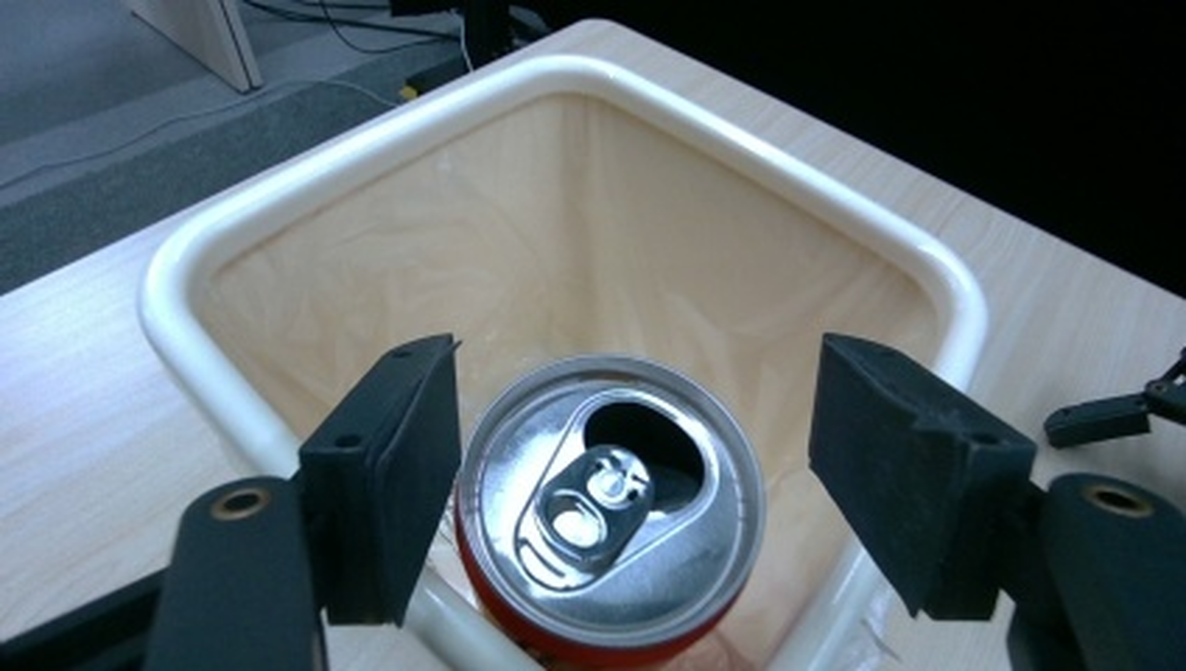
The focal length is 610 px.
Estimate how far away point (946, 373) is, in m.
0.142
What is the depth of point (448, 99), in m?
0.177
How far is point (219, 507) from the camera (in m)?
0.063
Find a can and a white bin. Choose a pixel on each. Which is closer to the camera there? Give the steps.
Can: at (611, 496), depth ~ 10.8 cm
White bin: at (549, 216), depth ~ 23.8 cm
Comparison: 10.8 < 23.8
Answer: can
